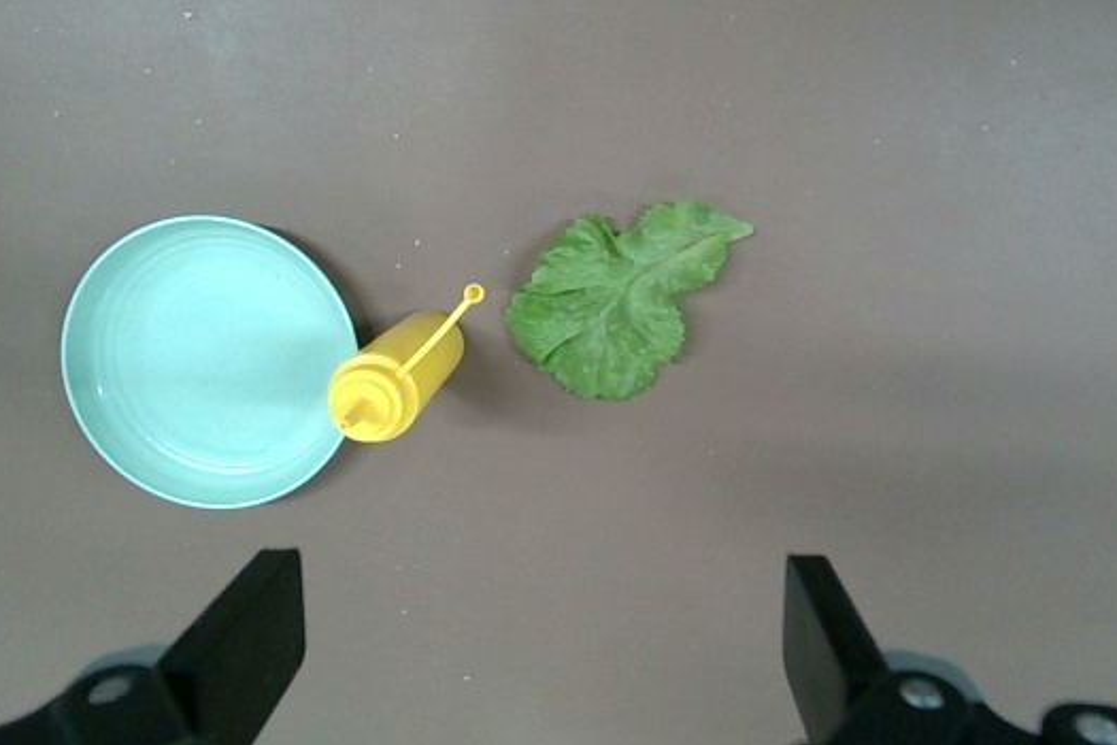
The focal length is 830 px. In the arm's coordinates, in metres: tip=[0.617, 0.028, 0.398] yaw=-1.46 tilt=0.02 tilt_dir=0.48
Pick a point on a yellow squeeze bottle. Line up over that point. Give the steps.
Yellow squeeze bottle: pixel (384, 386)
Going straight down, the gripper lands at: (588, 308)
Gap right in the image ≈ -0.102 m
Gap up in the image ≈ -0.020 m
Image right, in the arm's axes = (cos(yaw), sin(yaw)) = (cos(-1.46), sin(-1.46)) = (0.111, -0.994)
Image up, in the arm's axes = (-sin(yaw), cos(yaw)) = (0.994, 0.111)
Move = gap right · image right + gap up · image up = -0.102 · (0.111, -0.994) + (-0.020) · (0.994, 0.111) = (-0.031, 0.099) m
New position = tip + move = (0.617, 0.028) + (-0.031, 0.099) = (0.586, 0.127) m
Length of the move = √((-0.031)² + 0.099²) = 0.104 m
Already lined up (within 0.02 m)? 0.104 ≥ 0.02, so no
